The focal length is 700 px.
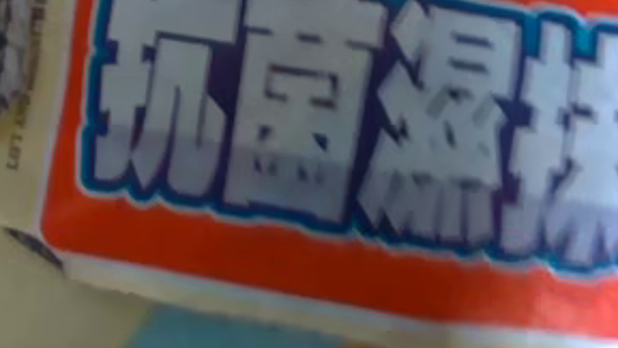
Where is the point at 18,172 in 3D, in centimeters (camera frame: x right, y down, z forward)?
(-3.4, 0.0, 7.7)

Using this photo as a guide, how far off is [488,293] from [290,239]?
23mm

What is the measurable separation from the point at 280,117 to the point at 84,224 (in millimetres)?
25

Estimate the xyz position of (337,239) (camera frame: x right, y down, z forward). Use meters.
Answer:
(0.003, 0.007, 0.079)

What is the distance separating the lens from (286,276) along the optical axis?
79mm

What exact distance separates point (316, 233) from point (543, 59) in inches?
1.24

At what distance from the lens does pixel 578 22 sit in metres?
0.081

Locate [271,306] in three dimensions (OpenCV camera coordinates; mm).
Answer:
(-5, 15, 80)

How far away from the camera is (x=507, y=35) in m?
0.080

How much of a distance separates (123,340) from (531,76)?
5.6 cm

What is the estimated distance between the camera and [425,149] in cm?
7.8

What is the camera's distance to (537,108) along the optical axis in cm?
8.0

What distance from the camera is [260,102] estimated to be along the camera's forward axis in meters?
0.076

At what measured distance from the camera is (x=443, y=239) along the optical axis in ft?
0.262

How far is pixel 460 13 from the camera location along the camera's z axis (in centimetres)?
7.9

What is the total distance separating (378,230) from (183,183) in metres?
0.022

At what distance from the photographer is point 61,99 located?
76 mm
